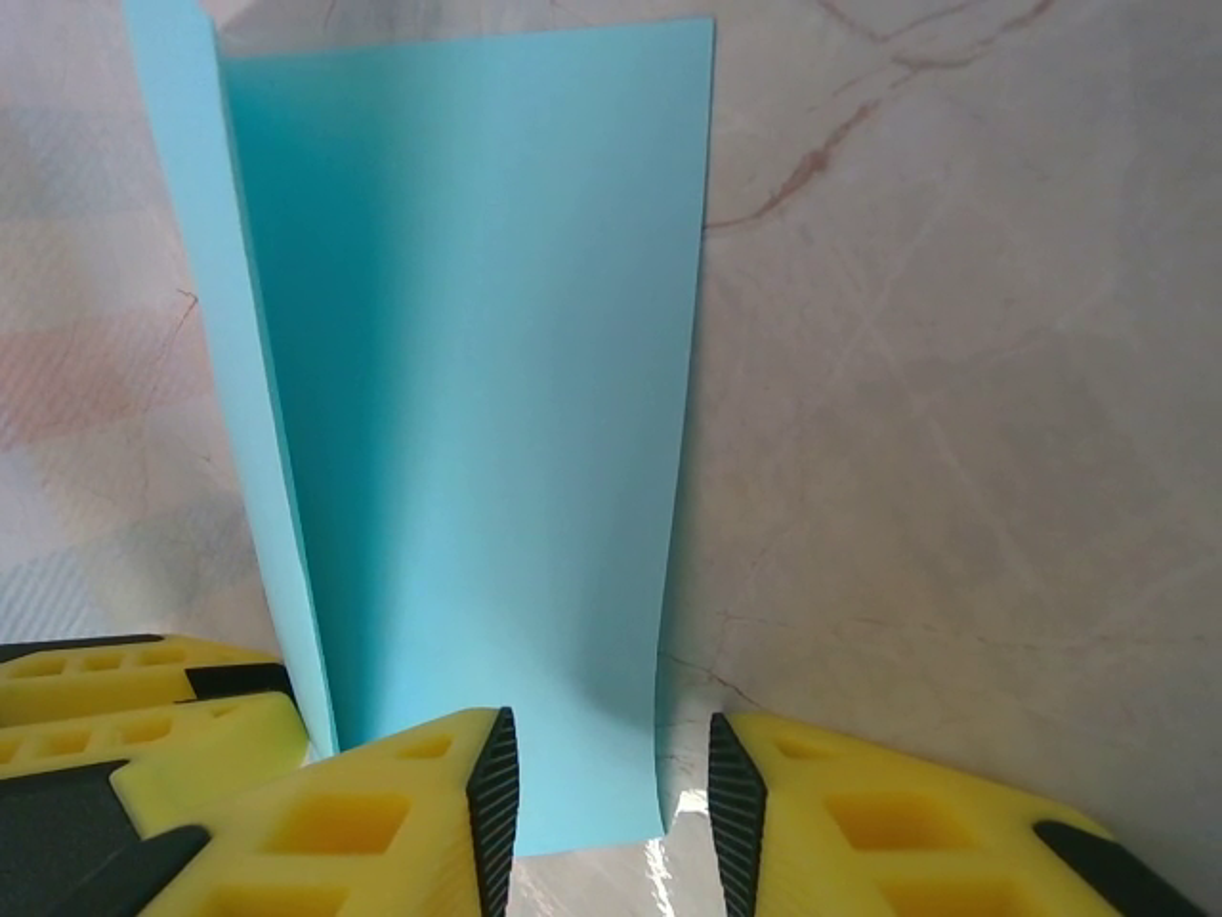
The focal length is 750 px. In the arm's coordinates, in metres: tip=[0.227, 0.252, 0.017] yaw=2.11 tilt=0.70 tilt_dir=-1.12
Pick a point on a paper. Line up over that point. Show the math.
Paper: pixel (478, 384)
Spot straight below the gripper: (652, 709)
Gap right in the picture ≈ -0.027 m
Gap up in the picture ≈ 0.039 m
Picture right, in the arm's axes = (cos(yaw), sin(yaw)) = (cos(2.11), sin(2.11)) = (-0.513, 0.858)
Picture up, in the arm's axes = (-sin(yaw), cos(yaw)) = (-0.858, -0.513)
Move = gap right × picture right + gap up × picture up = -0.027 × (-0.513, 0.858) + 0.039 × (-0.858, -0.513) = (-0.020, -0.043) m
Goal = tip + move = (0.227, 0.252) + (-0.020, -0.043) = (0.207, 0.209) m
Distance to move = √((-0.020)² + (-0.043)²) = 0.047 m
Lined up to begin with (within 0.02 m)? 0.047 ≥ 0.02, so no
